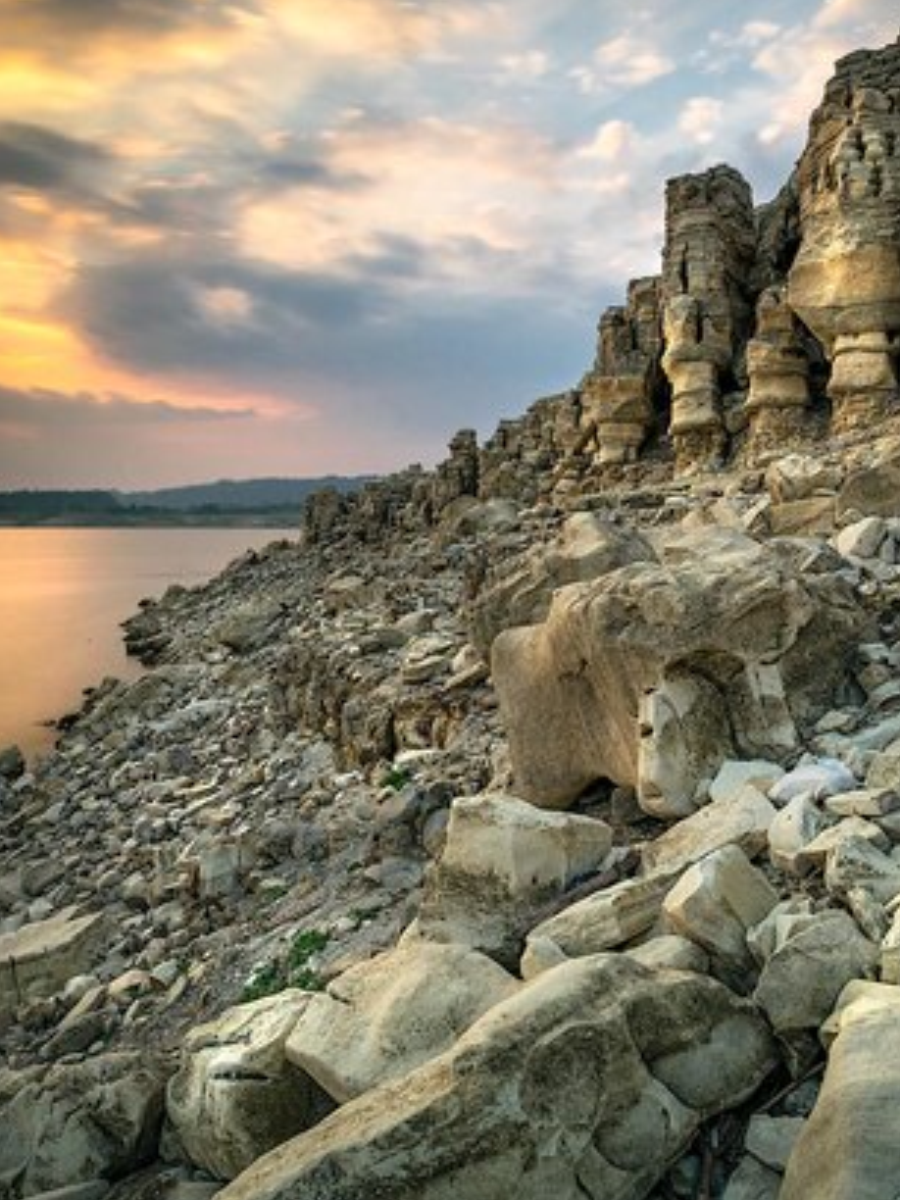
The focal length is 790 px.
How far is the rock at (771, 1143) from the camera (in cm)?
329.0
